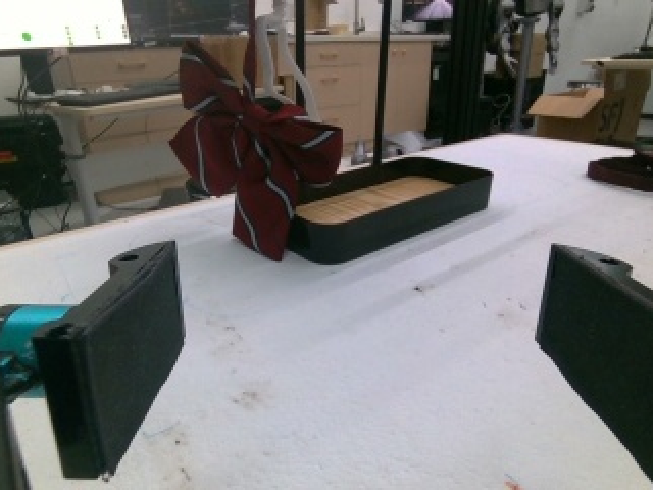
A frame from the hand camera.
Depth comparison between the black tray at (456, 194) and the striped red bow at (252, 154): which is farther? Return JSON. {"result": "black tray"}
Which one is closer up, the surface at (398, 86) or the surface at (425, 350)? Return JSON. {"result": "surface at (425, 350)"}
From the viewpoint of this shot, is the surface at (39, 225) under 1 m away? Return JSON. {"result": false}
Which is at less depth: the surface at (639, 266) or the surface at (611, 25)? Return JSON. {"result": "surface at (639, 266)"}
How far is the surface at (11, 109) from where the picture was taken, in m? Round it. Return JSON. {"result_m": 2.5}
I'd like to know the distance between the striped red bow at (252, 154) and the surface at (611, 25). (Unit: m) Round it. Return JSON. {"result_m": 4.4}
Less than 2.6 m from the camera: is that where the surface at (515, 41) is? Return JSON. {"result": false}
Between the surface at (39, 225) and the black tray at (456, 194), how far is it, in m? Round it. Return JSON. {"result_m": 2.4}
